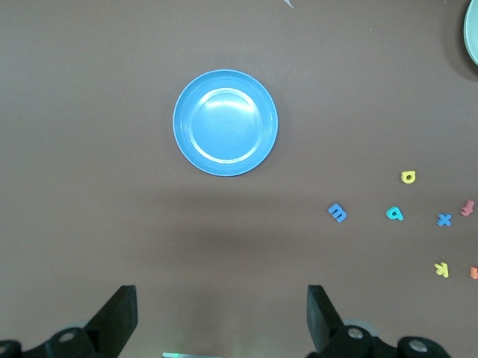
The blue plate at (225, 118) is roughly 20 cm across.
From where the picture was taken, the blue plate at (225, 118) is about 56 cm away.
